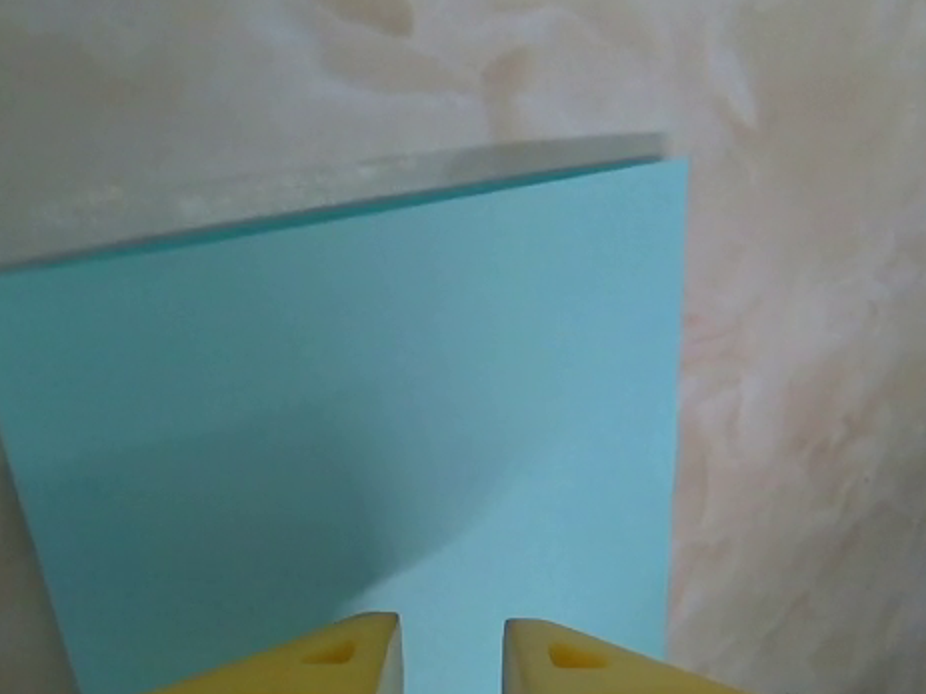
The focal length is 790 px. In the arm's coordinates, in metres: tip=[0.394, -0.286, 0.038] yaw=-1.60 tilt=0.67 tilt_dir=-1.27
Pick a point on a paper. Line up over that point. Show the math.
Paper: pixel (275, 433)
Spot straight below the gripper: (366, 587)
Offset right in the picture ≈ -0.012 m
Offset up in the picture ≈ 0.025 m
Picture right, in the arm's axes = (cos(yaw), sin(yaw)) = (cos(-1.60), sin(-1.60)) = (-0.029, -1.000)
Picture up, in the arm's axes = (-sin(yaw), cos(yaw)) = (1.000, -0.029)
Move = offset right × picture right + offset up × picture up = -0.012 × (-0.029, -1.000) + 0.025 × (1.000, -0.029) = (0.025, 0.011) m
New position = tip + move = (0.394, -0.286) + (0.025, 0.011) = (0.419, -0.275) m
Length of the move = √(0.025² + 0.011²) = 0.027 m
Lined up already (within 0.02 m)? 0.027 ≥ 0.02, so no
